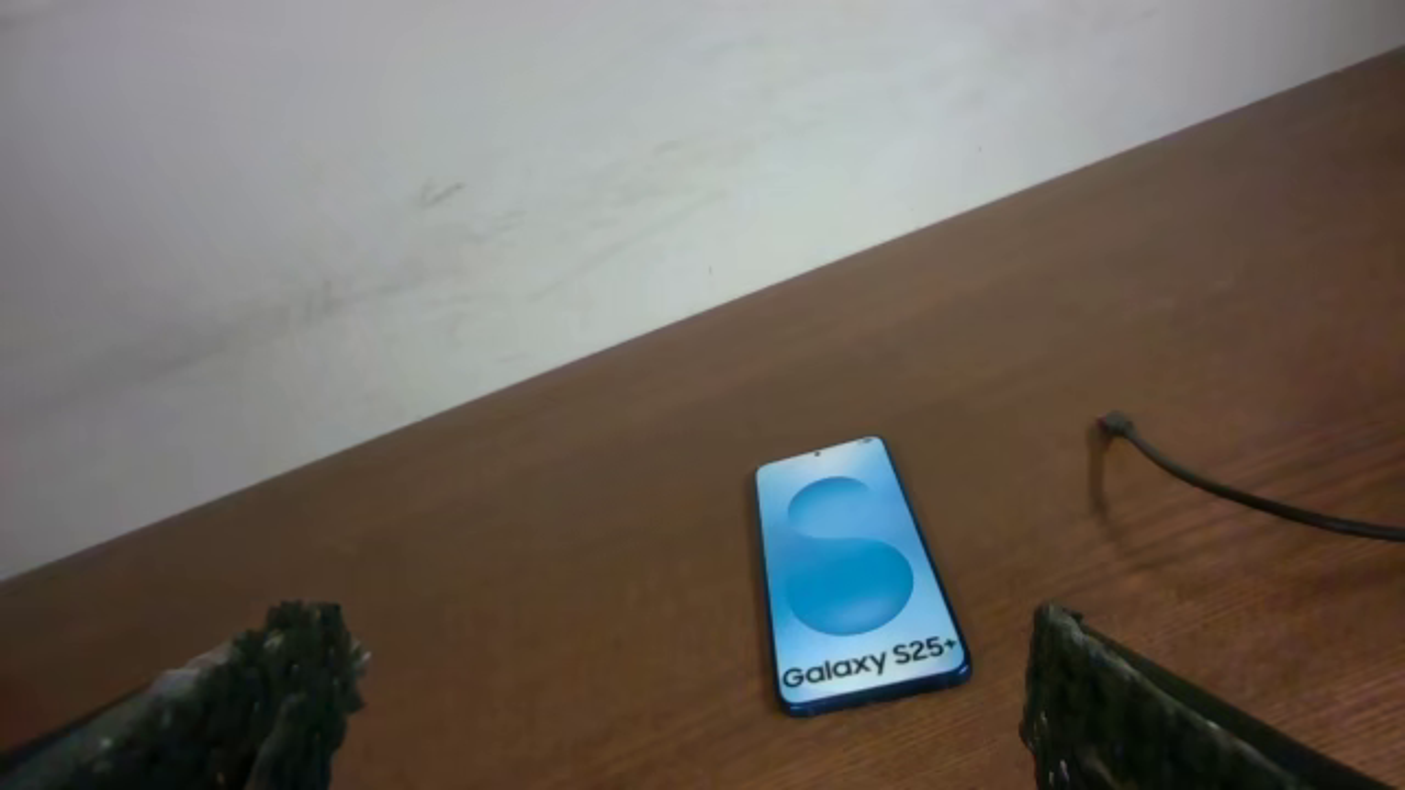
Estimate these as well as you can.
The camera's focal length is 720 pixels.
Input: I need the width of the phone.
Output: About 2.9 in across.
